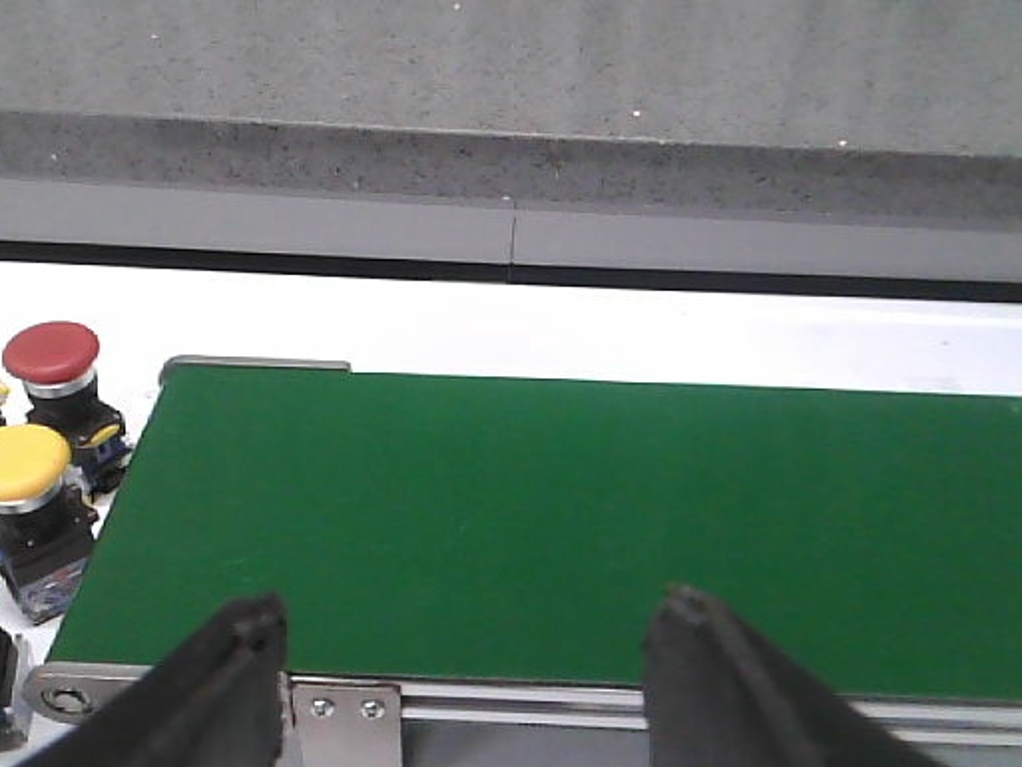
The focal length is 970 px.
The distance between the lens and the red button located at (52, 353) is 16 inches.
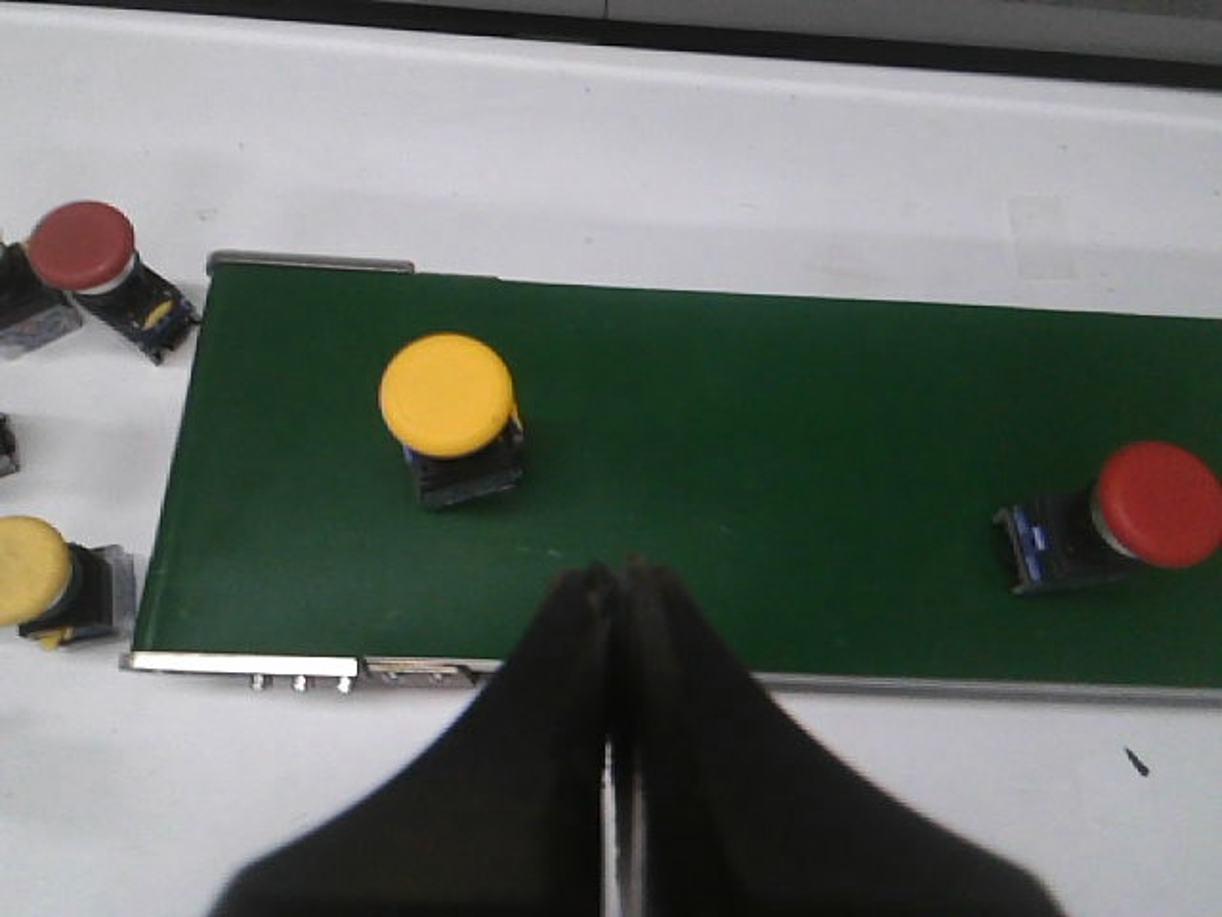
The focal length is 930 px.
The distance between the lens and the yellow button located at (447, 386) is 11 inches.
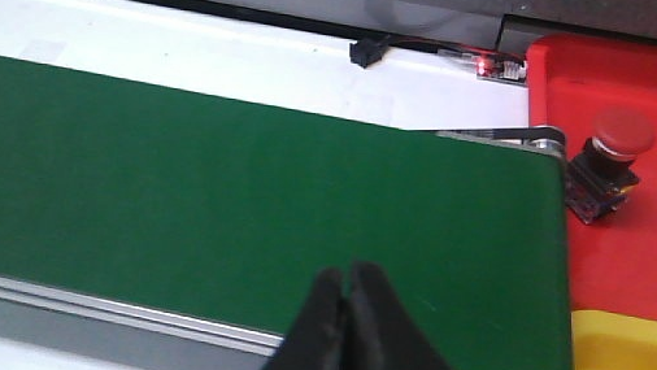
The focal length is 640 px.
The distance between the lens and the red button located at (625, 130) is 15 inches.
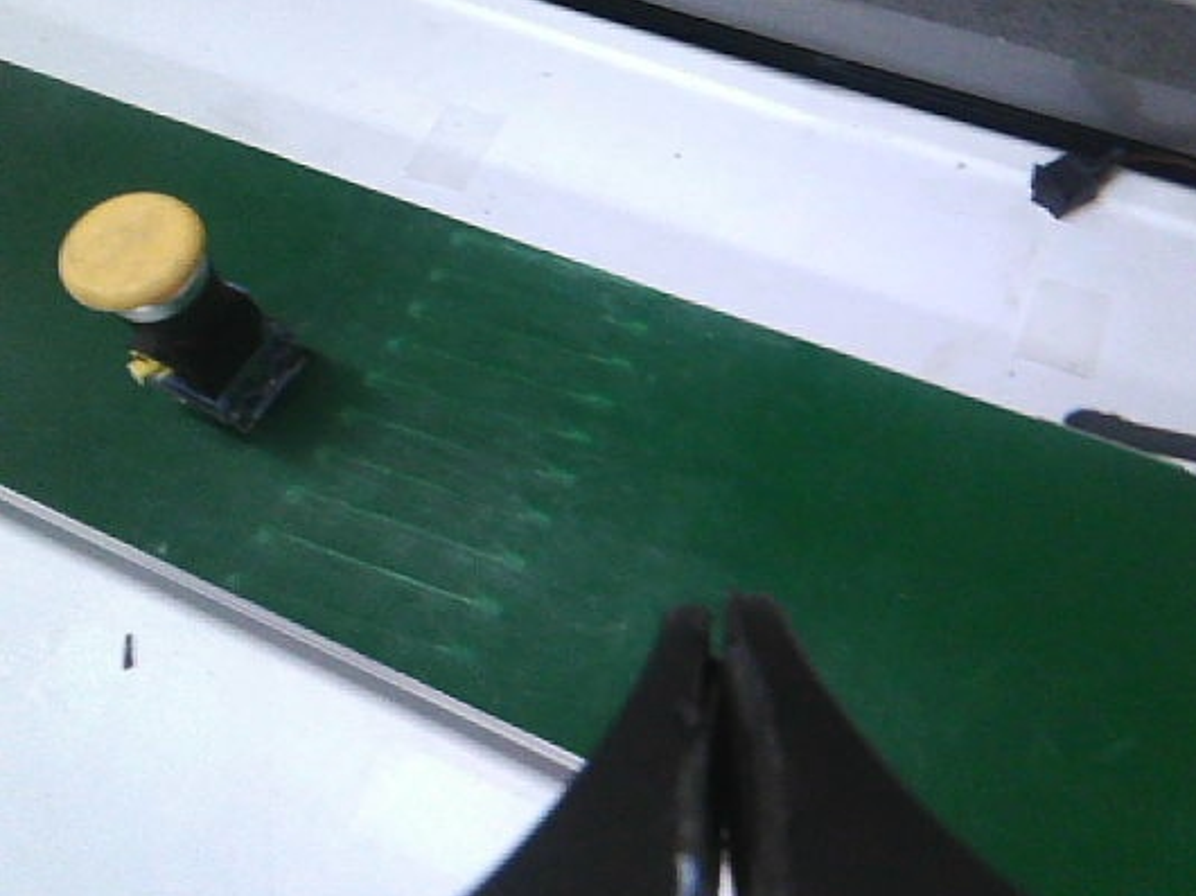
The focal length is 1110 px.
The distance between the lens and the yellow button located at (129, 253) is 12 inches.
